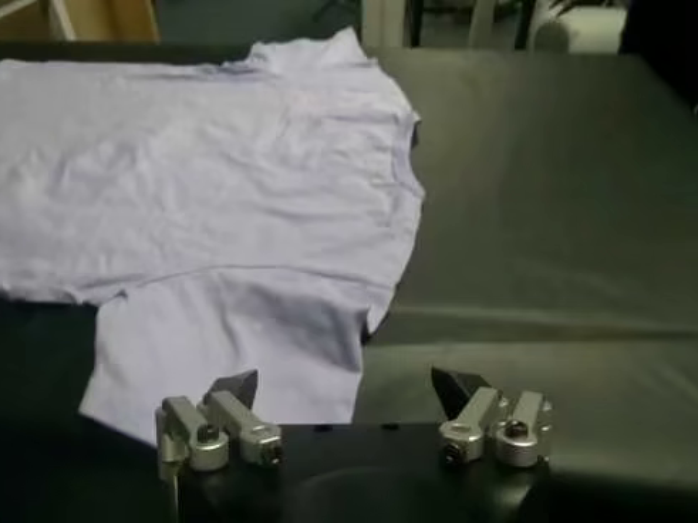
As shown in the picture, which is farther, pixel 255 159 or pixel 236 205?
pixel 255 159

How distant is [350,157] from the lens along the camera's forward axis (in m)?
0.45

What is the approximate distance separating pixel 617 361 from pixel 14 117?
24.17 inches

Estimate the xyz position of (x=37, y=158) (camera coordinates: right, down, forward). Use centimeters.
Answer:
(-30.2, -10.0, 43.7)

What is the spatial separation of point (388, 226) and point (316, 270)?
0.08m

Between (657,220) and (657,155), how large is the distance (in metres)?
0.11

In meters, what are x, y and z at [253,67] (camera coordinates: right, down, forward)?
(-0.123, -0.249, 0.599)

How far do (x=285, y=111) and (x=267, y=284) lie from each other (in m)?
0.28

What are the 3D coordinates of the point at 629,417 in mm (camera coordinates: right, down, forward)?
(152, 84, 259)

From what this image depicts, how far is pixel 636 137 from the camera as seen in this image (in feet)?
1.57

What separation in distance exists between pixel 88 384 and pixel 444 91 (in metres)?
0.47

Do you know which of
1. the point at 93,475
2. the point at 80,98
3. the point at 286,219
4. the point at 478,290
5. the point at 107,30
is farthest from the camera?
the point at 107,30

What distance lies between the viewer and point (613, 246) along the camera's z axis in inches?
14.15

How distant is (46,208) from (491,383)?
14.49 inches

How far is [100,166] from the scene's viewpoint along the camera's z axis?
1.393ft

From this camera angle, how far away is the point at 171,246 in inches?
13.59

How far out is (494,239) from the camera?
0.36 meters

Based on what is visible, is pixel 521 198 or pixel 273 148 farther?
pixel 273 148

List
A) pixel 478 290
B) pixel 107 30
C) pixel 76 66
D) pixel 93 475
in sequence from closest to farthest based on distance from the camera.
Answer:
pixel 93 475 → pixel 478 290 → pixel 76 66 → pixel 107 30

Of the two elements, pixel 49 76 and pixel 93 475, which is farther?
pixel 49 76

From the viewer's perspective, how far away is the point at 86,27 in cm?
198.2

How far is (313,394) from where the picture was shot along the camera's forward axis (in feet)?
0.86

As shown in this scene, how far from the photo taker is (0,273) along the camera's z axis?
1.029ft
